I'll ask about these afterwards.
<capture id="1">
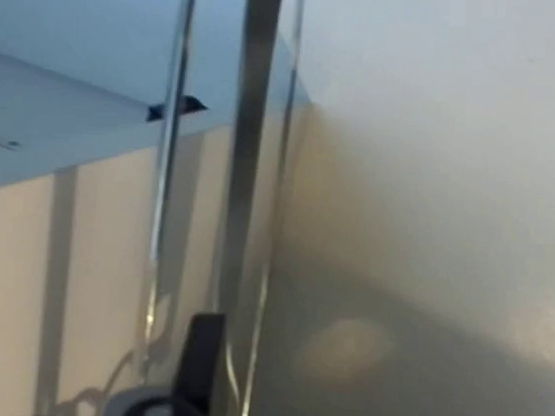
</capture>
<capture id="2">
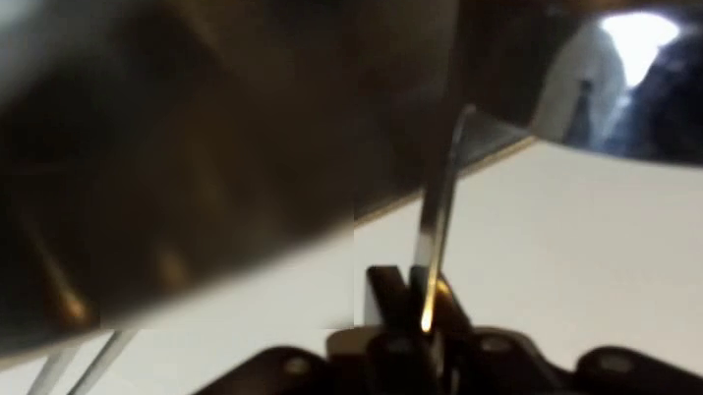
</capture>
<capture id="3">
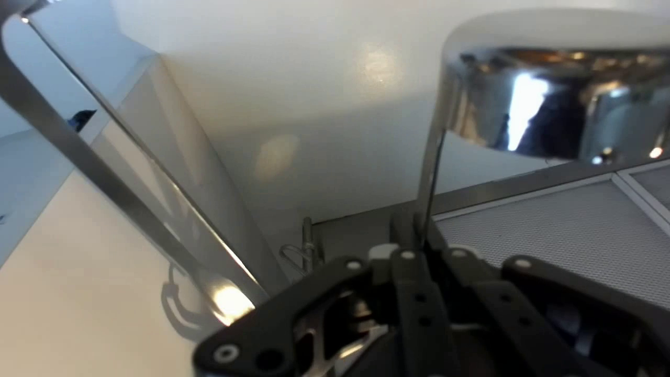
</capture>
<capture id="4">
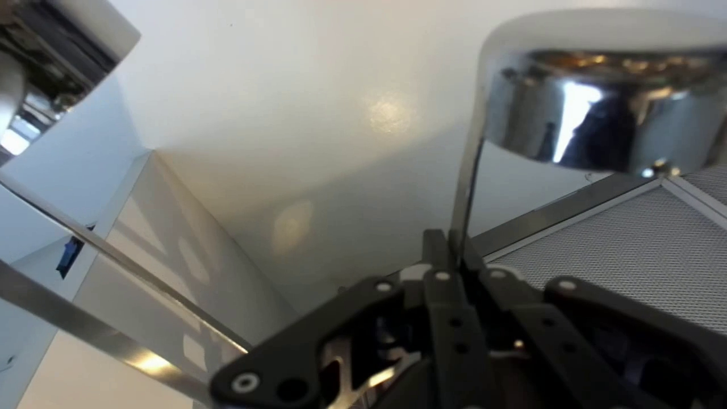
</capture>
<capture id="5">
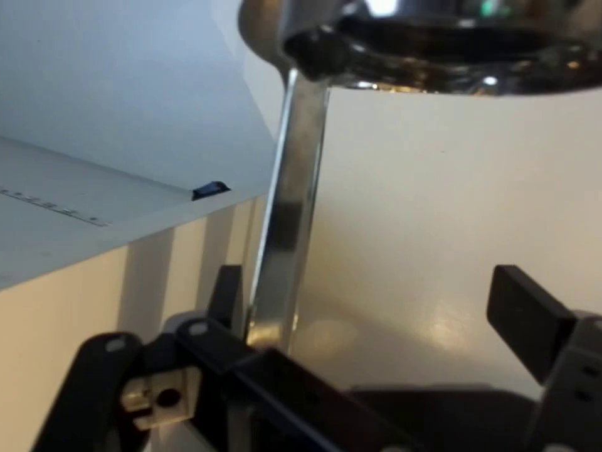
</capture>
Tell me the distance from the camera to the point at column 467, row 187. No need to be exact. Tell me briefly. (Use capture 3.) That's 473 millimeters.
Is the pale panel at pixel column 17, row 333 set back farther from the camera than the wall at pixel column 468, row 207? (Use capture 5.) No.
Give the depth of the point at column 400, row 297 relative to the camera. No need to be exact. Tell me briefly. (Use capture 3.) Somewhere near 96 millimeters.
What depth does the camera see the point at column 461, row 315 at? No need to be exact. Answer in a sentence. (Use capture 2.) The camera is 145 millimeters from the point at column 461, row 315.
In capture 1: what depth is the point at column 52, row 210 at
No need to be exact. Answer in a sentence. The camera is 243 millimeters from the point at column 52, row 210.
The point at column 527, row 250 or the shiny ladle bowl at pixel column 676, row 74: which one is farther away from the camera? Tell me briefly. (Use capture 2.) The point at column 527, row 250 lies farther out.
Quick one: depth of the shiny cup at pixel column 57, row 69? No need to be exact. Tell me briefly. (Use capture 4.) The depth is 129 millimeters.
